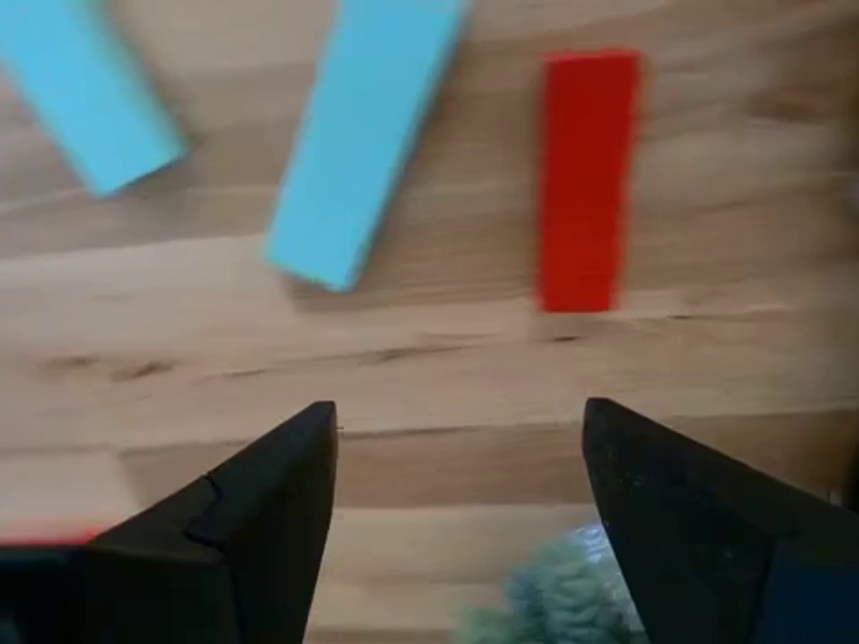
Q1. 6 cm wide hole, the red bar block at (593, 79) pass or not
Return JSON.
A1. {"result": true}

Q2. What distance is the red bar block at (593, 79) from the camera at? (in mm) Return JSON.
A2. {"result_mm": 163}

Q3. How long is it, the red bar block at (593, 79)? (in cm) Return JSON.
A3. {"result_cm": 8.1}

